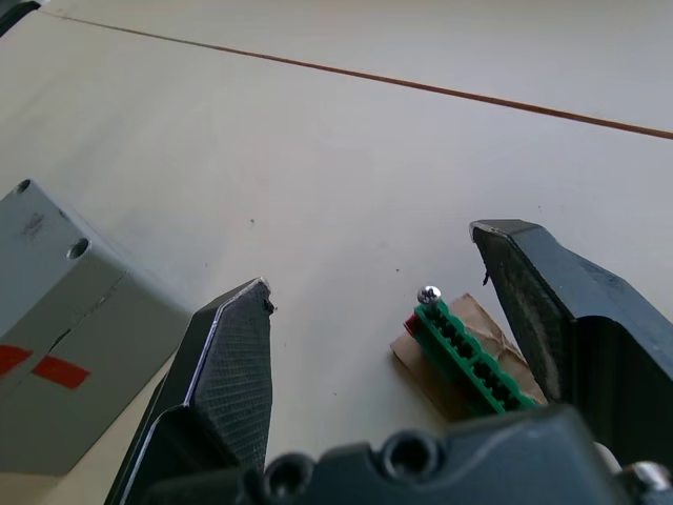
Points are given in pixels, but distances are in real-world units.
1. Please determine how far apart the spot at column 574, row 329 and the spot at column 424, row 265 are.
8.8 cm
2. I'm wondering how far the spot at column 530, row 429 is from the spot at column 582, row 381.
1.9 cm
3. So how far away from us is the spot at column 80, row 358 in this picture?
13.7 cm
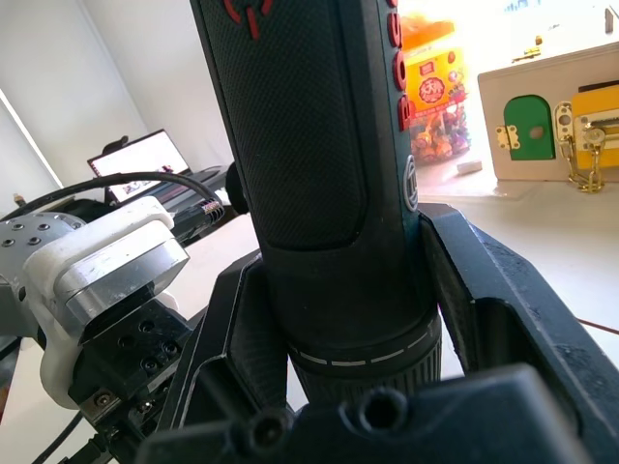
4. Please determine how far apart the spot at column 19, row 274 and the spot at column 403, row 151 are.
12.5 cm
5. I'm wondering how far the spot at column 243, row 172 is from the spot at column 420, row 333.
4.9 cm
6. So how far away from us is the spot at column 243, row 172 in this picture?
7.1 cm
